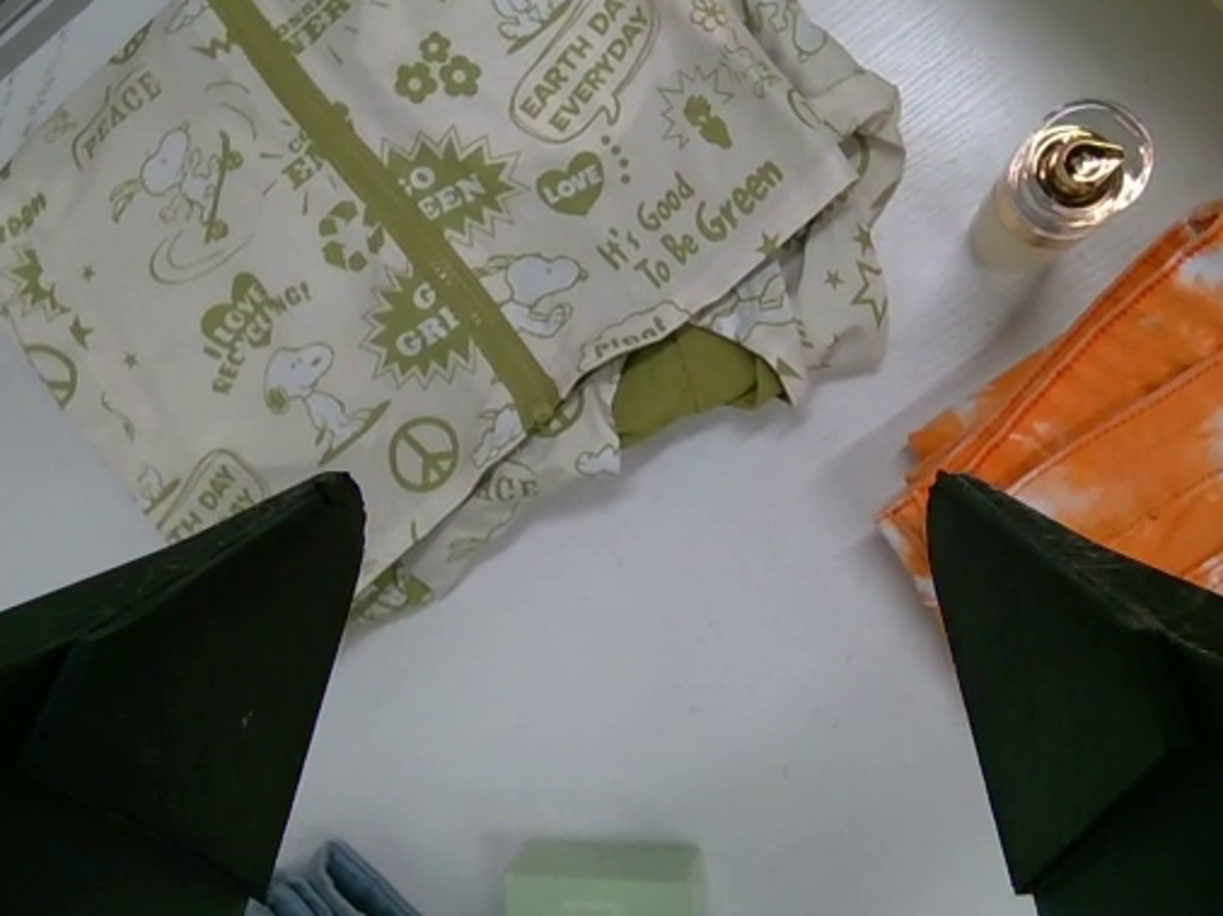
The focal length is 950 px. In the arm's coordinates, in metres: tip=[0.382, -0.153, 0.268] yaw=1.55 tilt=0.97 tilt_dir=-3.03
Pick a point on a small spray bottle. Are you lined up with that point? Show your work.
Small spray bottle: at (1086, 163)
Spot straight below the gripper: (776, 464)
Offset right in the image ~ 0.100 m
Offset up in the image ~ 0.087 m
Image right, in the arm's axes = (cos(yaw), sin(yaw)) = (cos(1.55), sin(1.55)) = (0.021, 1.000)
Image up, in the arm's axes = (-sin(yaw), cos(yaw)) = (-1.000, 0.021)
Move = offset right * image right + offset up * image up = 0.100 * (0.021, 1.000) + 0.087 * (-1.000, 0.021) = (-0.085, 0.102) m
Target = tip + move = (0.382, -0.153) + (-0.085, 0.102) = (0.297, -0.051) m
Distance to move = sqrt((-0.085)**2 + 0.102**2) = 0.133 m
Lined up (within 0.02 m)? 0.133 >= 0.02, so no
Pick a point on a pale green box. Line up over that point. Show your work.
Pale green box: at (581, 895)
Spot straight below the gripper: (776, 464)
Offset right in the image ~ -0.079 m
Offset up in the image ~ -0.173 m
Image right, in the arm's axes = (cos(yaw), sin(yaw)) = (cos(1.55), sin(1.55)) = (0.021, 1.000)
Image up, in the arm's axes = (-sin(yaw), cos(yaw)) = (-1.000, 0.021)
Move = offset right * image right + offset up * image up = -0.079 * (0.021, 1.000) + (-0.173) * (-1.000, 0.021) = (0.171, -0.083) m
Target = tip + move = (0.382, -0.153) + (0.171, -0.083) = (0.553, -0.236) m
Distance to move = sqrt(0.171**2 + (-0.083)**2) = 0.190 m
Lined up before moving (within 0.02 m)? 0.190 >= 0.02, so no
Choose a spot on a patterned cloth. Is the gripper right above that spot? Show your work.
Patterned cloth: at (479, 126)
Spot straight below the gripper: (776, 464)
Offset right in the image ~ -0.117 m
Offset up in the image ~ 0.140 m
Image right, in the arm's axes = (cos(yaw), sin(yaw)) = (cos(1.55), sin(1.55)) = (0.021, 1.000)
Image up, in the arm's axes = (-sin(yaw), cos(yaw)) = (-1.000, 0.021)
Move = offset right * image right + offset up * image up = -0.117 * (0.021, 1.000) + 0.140 * (-1.000, 0.021) = (-0.142, -0.114) m
Target = tip + move = (0.382, -0.153) + (-0.142, -0.114) = (0.240, -0.267) m
Distance to move = sqrt((-0.142)**2 + (-0.114)**2) = 0.182 m
Lined up (within 0.02 m)? 0.182 >= 0.02, so no
